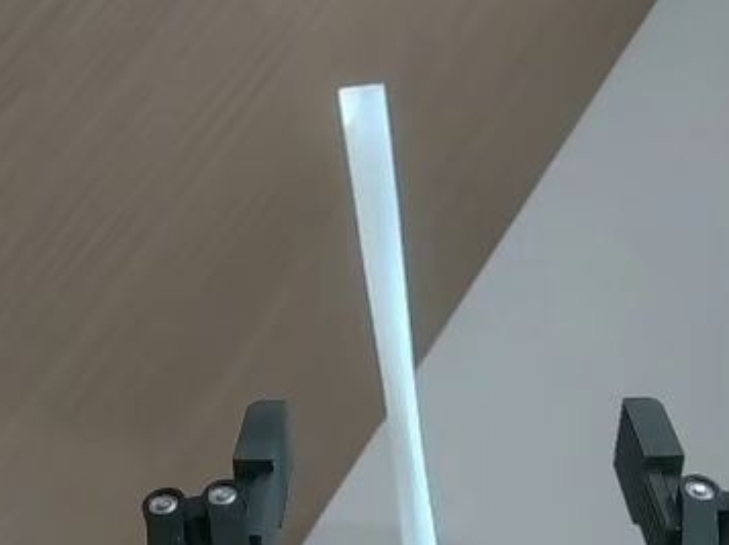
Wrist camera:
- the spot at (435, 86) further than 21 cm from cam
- yep
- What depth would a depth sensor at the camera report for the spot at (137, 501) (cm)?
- Estimated at 51.6 cm.
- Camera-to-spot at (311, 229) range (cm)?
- It's 51.2 cm away.
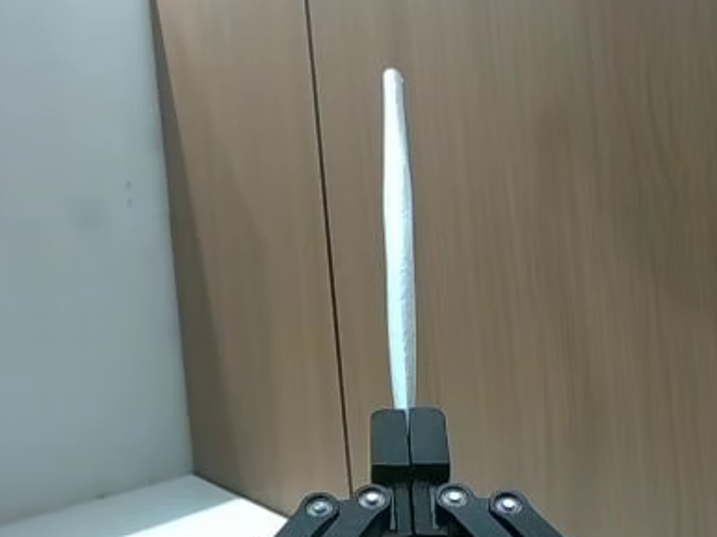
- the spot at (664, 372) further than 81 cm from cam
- nope
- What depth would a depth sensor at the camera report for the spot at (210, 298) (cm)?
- Estimated at 88.8 cm.
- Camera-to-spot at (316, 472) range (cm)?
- It's 73.7 cm away.
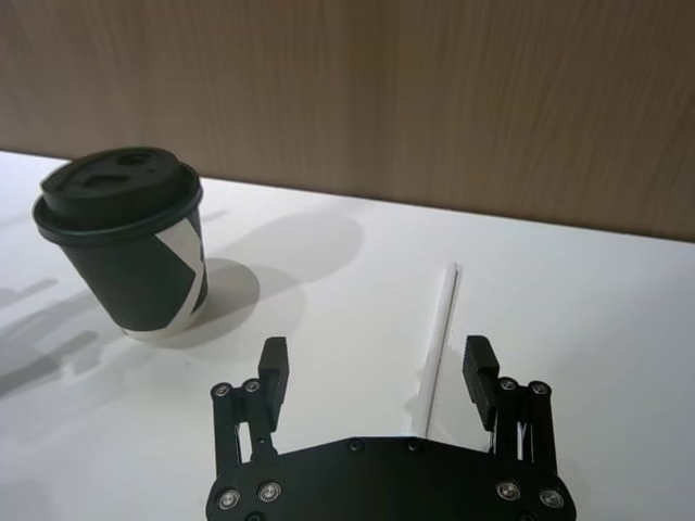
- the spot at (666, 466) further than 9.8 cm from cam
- yep
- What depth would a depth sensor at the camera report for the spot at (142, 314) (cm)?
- Estimated at 26.3 cm.
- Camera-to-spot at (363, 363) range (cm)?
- It's 28.6 cm away.
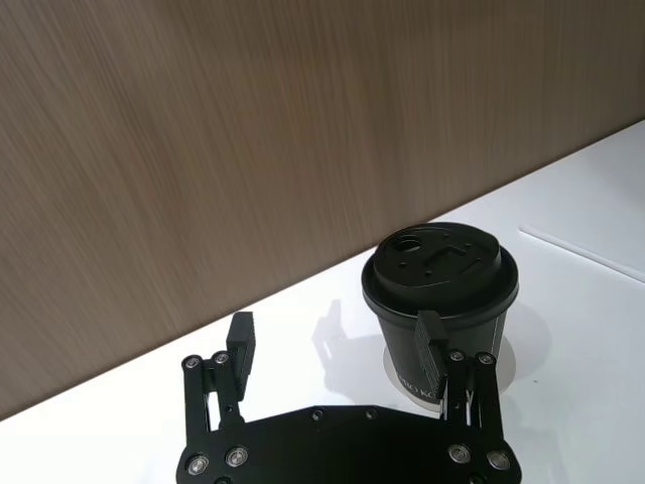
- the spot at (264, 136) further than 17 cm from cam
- yep
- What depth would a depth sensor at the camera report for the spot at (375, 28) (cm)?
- Estimated at 35.6 cm.
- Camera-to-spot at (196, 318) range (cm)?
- It's 38.9 cm away.
